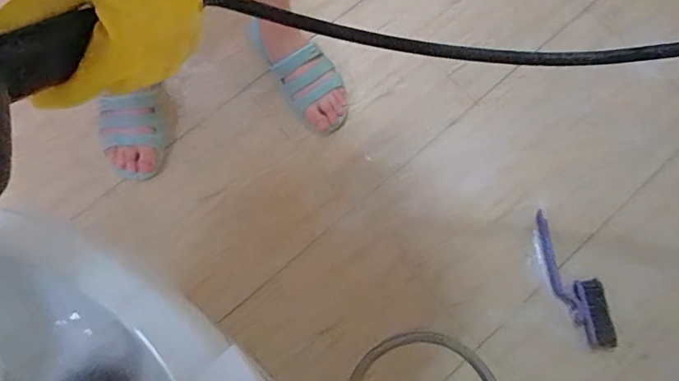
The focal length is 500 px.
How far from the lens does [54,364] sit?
0.521 metres

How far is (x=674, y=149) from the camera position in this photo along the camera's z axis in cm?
80.0

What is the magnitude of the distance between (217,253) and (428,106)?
470mm

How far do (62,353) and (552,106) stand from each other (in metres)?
0.800

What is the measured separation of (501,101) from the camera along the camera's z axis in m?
0.879

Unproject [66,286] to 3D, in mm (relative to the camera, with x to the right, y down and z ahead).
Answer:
(-305, 108, 554)

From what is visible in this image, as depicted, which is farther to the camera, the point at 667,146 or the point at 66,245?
the point at 667,146

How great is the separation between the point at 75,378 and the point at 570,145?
0.795 meters

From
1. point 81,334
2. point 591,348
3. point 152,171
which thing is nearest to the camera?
point 81,334

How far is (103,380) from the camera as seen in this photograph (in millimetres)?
537

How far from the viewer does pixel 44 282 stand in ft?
1.779

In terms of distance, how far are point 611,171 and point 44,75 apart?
0.837 m

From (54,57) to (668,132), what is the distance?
2.807 ft

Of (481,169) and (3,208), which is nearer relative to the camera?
(3,208)

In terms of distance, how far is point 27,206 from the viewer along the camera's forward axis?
43.5 cm

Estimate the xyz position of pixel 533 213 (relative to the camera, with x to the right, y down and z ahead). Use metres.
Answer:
(0.325, 0.039, 0.832)

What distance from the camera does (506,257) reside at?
0.831 meters

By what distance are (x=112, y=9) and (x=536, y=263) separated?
727 mm

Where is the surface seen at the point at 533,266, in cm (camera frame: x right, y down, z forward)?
(31.9, 12.5, 81.7)

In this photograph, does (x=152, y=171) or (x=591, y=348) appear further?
(x=152, y=171)

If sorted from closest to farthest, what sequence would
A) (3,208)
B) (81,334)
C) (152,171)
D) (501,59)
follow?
1. (3,208)
2. (501,59)
3. (81,334)
4. (152,171)

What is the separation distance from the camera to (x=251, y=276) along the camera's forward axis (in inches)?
35.94

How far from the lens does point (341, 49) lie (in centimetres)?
90.3
